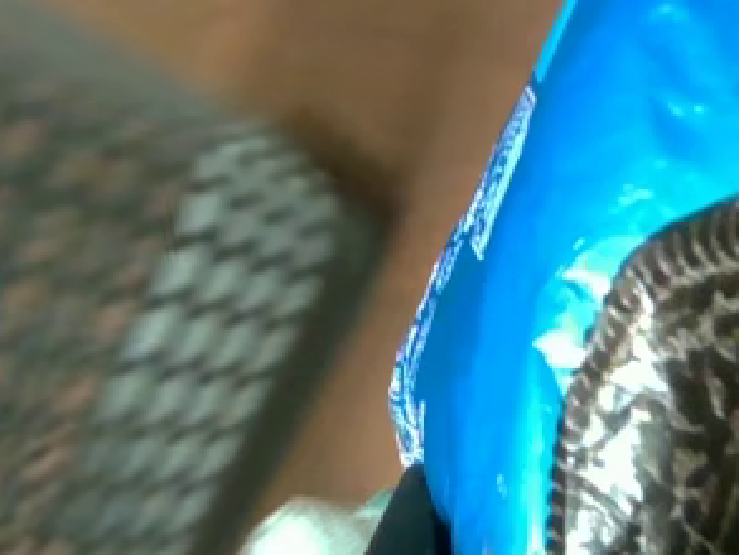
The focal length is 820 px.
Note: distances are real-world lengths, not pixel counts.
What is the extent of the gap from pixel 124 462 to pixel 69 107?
0.19 m

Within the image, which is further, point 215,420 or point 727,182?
point 215,420

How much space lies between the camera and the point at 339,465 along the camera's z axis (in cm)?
45.2

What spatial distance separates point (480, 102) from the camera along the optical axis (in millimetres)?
443

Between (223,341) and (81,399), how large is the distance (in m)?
0.07

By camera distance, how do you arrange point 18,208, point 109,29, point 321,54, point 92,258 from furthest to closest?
point 109,29, point 321,54, point 92,258, point 18,208

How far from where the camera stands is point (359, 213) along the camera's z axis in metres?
0.50

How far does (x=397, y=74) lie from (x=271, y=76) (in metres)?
0.17

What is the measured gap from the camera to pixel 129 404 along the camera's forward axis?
1.449 feet

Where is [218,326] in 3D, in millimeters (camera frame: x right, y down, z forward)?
(-78, 25, 450)

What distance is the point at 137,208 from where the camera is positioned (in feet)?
1.31

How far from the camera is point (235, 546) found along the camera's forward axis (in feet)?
1.67

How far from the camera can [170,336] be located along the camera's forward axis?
43.7cm

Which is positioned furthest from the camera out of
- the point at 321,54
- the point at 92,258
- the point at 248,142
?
the point at 321,54

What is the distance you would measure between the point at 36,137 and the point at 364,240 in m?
0.19

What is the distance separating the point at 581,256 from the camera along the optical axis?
6.9cm

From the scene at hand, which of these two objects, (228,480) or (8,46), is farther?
(228,480)

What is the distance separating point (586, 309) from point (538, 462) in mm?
13

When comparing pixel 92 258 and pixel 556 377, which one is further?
pixel 92 258

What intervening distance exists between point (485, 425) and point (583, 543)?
0.045ft

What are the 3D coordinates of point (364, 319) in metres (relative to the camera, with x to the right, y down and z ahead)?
(-0.001, 0.023, 0.472)

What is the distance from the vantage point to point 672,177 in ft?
0.22

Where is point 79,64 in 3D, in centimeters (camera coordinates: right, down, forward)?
(-13.6, -10.2, 40.4)
